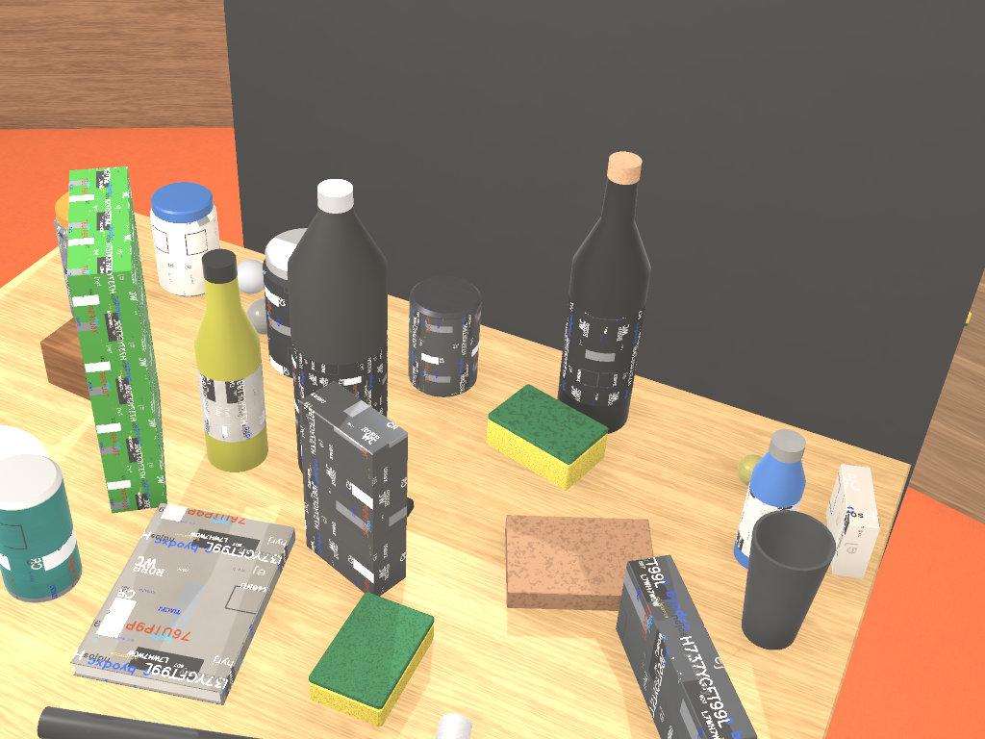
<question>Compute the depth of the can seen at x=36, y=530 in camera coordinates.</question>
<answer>about 106.6 cm</answer>
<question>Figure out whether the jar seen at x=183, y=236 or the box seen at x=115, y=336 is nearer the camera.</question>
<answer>the box</answer>
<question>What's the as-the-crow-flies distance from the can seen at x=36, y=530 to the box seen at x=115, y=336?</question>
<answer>about 17.3 cm</answer>
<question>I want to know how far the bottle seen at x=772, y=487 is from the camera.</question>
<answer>about 113.0 cm</answer>
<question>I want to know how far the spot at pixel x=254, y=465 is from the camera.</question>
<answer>about 126.4 cm</answer>
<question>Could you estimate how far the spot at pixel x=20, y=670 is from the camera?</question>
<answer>about 106.6 cm</answer>
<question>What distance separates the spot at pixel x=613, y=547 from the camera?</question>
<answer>about 117.9 cm</answer>
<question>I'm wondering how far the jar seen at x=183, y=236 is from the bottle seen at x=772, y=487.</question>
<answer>about 69.9 cm</answer>
